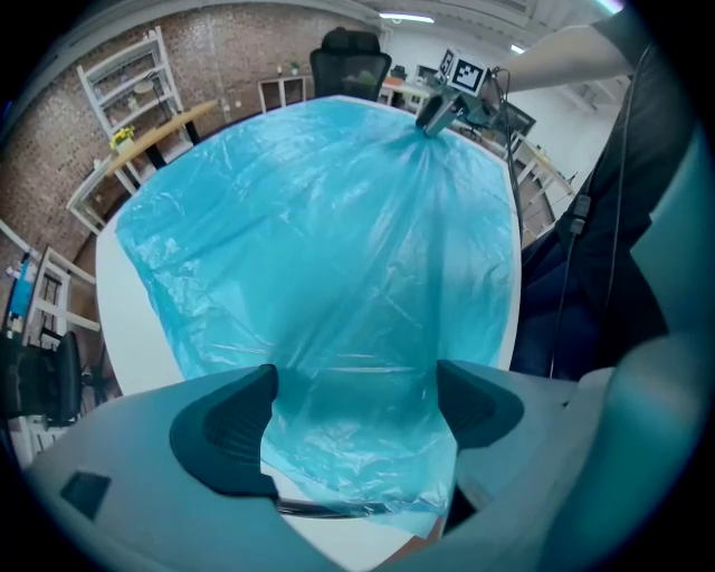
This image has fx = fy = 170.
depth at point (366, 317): 0.116 metres
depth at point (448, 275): 0.139 metres
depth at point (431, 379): 0.115 metres
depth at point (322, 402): 0.091 metres
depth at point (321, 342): 0.106 metres
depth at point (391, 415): 0.091 metres
